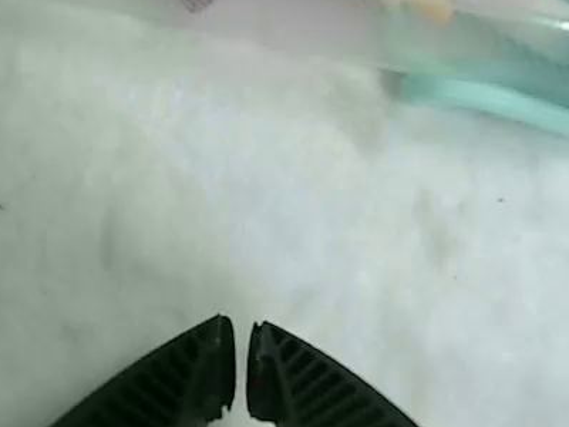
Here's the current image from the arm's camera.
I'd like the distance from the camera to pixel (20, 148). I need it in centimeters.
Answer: 16.5 cm.
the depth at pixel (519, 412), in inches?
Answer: 6.9 in.
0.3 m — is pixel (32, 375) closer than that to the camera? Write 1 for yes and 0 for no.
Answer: 1
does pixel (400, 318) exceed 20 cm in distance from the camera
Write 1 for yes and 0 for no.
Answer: 0
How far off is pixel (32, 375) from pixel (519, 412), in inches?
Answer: 5.1 in.
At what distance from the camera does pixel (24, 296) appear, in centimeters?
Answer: 16.1 cm.
